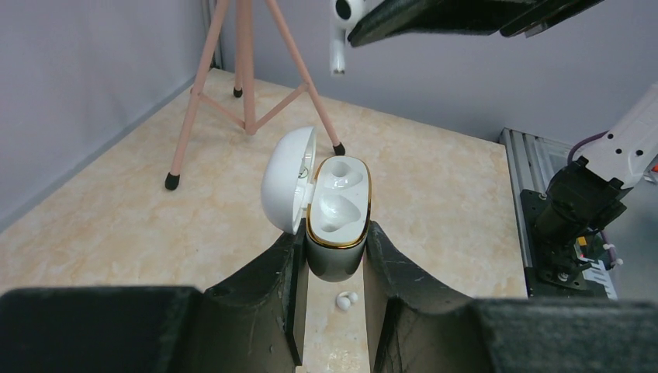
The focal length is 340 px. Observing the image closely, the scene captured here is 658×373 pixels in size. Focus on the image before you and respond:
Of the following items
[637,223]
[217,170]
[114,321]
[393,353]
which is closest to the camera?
[114,321]

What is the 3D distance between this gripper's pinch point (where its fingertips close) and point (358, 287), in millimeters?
323

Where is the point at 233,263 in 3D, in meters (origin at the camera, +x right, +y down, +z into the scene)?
(-0.136, 0.104, 0.449)

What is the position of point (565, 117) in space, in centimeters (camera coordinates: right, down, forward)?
(51.0, -15.2, 73.2)

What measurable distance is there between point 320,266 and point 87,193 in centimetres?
52.9

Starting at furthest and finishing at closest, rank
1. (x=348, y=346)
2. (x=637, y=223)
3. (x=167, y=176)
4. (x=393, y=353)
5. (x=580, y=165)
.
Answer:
(x=637, y=223) → (x=167, y=176) → (x=580, y=165) → (x=348, y=346) → (x=393, y=353)

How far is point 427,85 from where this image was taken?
763 mm

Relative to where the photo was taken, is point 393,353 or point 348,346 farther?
point 348,346

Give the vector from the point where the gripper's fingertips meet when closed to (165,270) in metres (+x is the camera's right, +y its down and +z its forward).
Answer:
(-0.218, 0.088, 0.282)

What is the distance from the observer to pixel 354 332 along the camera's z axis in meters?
0.407

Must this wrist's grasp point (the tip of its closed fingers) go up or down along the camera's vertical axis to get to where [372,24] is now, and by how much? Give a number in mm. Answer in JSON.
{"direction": "up", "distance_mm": 77}

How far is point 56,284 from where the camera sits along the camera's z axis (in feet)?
1.309

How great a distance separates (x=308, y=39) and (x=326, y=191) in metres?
0.717

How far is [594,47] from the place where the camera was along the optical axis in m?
0.632

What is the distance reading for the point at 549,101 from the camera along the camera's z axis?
0.717 metres

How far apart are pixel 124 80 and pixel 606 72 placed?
0.928m

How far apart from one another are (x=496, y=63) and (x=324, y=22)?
376 mm

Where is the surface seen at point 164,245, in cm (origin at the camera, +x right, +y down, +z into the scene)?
(-23.3, 8.0, 45.6)

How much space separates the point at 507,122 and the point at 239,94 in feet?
2.011

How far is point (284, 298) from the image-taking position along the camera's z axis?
7.9cm

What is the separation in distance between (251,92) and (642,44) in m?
0.716

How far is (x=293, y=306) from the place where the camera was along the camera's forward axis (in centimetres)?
9.4

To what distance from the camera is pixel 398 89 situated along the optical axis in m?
0.785

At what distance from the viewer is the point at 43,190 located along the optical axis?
0.512 meters

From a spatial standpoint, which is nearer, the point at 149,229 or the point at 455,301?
the point at 455,301

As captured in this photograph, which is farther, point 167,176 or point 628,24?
point 628,24

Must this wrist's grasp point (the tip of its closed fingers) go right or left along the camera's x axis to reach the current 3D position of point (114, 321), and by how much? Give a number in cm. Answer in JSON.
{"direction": "left", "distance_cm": 2.1}
